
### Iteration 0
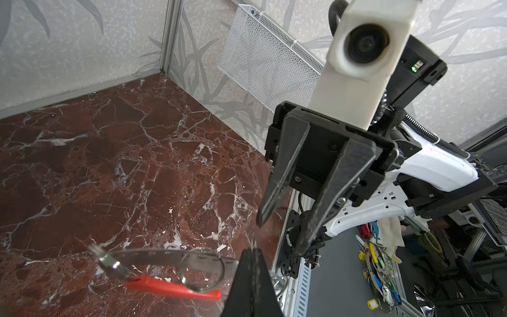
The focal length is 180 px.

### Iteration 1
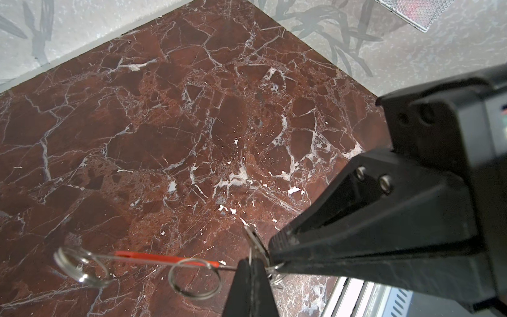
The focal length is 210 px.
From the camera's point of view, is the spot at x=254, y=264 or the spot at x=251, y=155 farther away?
Between the spot at x=251, y=155 and the spot at x=254, y=264, the one lying at greater depth is the spot at x=251, y=155.
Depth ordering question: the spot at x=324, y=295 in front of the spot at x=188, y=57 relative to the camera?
Yes.
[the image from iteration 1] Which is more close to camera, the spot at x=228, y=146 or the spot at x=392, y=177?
Out of the spot at x=228, y=146 and the spot at x=392, y=177, closest to the camera is the spot at x=392, y=177.
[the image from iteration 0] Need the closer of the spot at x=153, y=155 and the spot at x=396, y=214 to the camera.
Of the spot at x=153, y=155 and the spot at x=396, y=214, nearest the camera position is the spot at x=396, y=214.
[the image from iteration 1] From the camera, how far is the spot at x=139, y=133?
The camera's distance to the spot at x=139, y=133 comes out to 42.1 centimeters.
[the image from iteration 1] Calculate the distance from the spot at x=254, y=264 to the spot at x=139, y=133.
Going straight from the spot at x=254, y=264 to the spot at x=139, y=133 covers 41.7 centimeters.
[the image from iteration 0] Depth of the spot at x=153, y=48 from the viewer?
The distance between the lens and the spot at x=153, y=48 is 68.5 centimeters.
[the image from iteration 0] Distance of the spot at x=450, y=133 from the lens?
The depth of the spot at x=450, y=133 is 54.8 centimeters.
